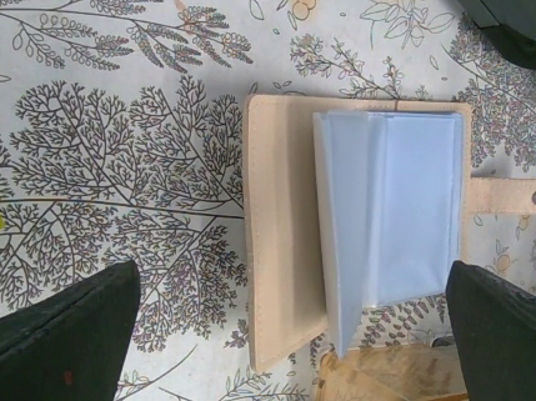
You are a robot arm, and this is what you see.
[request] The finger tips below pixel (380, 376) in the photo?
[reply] No.
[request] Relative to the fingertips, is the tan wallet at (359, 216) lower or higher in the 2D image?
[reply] Higher.
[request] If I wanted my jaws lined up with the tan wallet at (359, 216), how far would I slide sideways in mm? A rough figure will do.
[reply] Right by 27 mm.
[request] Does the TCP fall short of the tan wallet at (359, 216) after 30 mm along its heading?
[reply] Yes.
